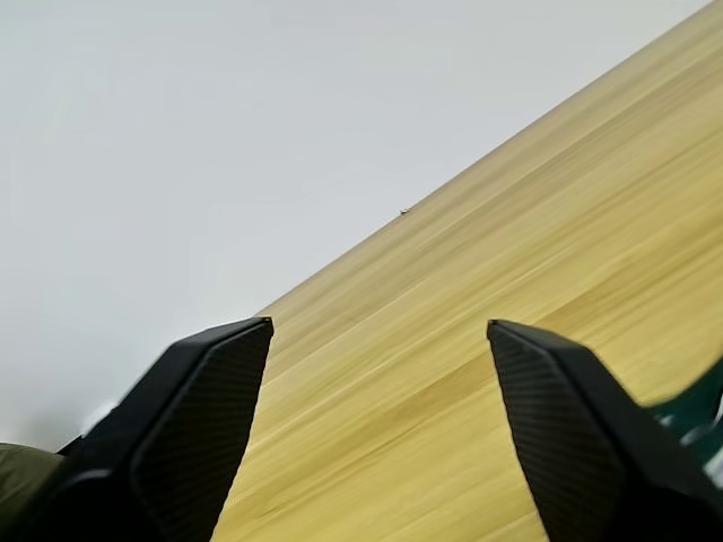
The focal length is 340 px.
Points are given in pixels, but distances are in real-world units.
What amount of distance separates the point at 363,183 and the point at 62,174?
0.502 metres

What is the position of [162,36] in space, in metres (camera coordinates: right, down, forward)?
(-0.303, -0.381, 0.503)

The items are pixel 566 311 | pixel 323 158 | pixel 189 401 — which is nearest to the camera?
pixel 189 401

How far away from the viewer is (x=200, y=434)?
6.4 centimetres

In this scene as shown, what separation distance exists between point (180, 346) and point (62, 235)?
29.48 inches

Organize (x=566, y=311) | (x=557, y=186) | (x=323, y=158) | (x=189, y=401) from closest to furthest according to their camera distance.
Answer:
(x=189, y=401) < (x=566, y=311) < (x=557, y=186) < (x=323, y=158)

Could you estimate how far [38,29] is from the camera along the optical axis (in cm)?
46.8

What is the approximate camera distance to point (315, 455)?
0.309 m

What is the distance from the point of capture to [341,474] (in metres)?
0.274

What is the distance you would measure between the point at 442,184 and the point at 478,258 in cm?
31.3

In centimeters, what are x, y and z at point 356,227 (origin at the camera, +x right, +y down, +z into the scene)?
(-2.1, -13.4, 68.7)

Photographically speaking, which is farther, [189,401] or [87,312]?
[87,312]

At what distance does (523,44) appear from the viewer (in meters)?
0.581

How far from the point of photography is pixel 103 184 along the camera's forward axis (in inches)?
22.82

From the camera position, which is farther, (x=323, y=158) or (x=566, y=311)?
(x=323, y=158)

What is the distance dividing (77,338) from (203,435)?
856mm

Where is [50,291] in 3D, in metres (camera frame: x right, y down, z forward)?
(-0.608, -0.004, 0.654)

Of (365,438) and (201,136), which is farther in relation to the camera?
(201,136)

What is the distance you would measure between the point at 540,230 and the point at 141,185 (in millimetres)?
630

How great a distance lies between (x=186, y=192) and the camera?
607mm

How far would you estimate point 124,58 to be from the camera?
1.663ft

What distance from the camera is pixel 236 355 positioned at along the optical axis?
79 mm

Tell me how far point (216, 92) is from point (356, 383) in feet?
1.664
